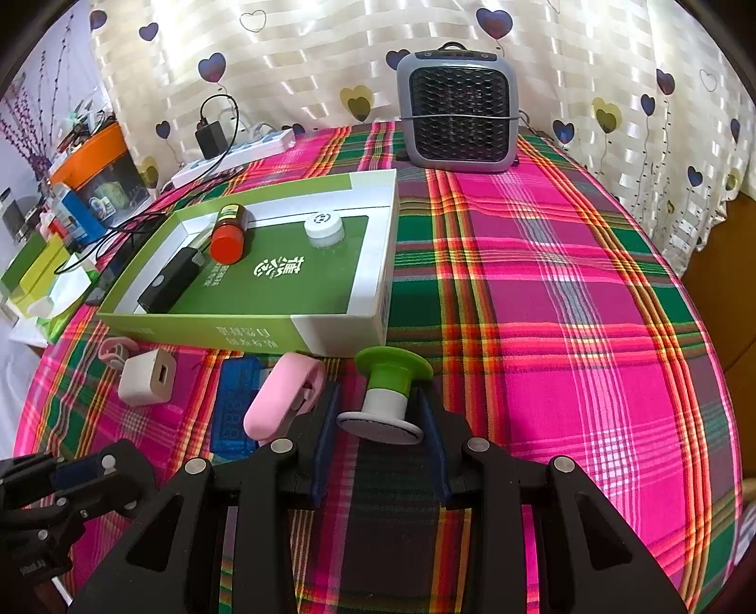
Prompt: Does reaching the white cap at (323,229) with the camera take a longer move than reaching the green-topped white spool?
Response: yes

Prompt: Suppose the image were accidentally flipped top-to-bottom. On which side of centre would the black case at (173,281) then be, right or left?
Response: left

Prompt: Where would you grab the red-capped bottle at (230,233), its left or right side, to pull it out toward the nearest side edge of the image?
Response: left

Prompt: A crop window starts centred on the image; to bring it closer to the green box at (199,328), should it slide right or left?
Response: left

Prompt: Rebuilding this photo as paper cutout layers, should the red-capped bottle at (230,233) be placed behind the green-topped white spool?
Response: yes

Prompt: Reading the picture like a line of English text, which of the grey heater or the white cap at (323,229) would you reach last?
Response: the grey heater

